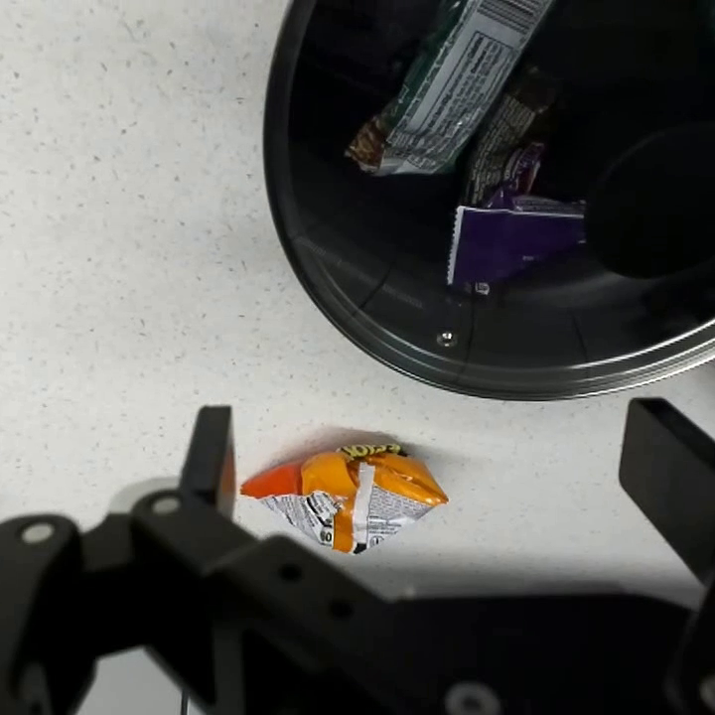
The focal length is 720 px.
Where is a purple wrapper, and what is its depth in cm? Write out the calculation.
Pixel: (512, 234)
Endpoints: (497, 195), (525, 267)
Size in the image = √((525 - 497)² + (267 - 195)²) = 77 px
Physical size ≈ 3.8 cm
Depth = focal length · physical size / size in the image = 720 · 3.8 / 77 = 35.5 cm
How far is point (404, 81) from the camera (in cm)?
32.5
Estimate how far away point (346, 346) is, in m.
0.43
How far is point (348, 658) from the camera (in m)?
0.08
